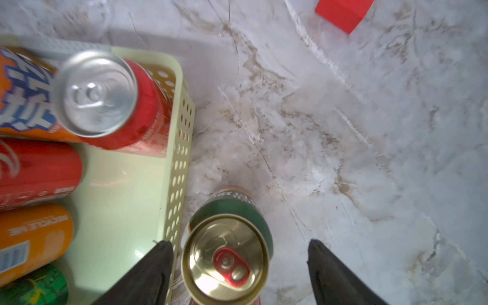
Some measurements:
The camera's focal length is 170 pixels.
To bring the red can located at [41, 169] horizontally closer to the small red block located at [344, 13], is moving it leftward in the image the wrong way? yes
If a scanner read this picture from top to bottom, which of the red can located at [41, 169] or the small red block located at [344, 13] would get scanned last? the red can
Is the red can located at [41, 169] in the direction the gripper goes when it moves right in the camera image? no
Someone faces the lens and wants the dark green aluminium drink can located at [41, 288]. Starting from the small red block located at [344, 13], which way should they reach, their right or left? right
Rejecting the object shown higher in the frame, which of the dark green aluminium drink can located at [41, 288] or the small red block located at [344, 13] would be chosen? the dark green aluminium drink can
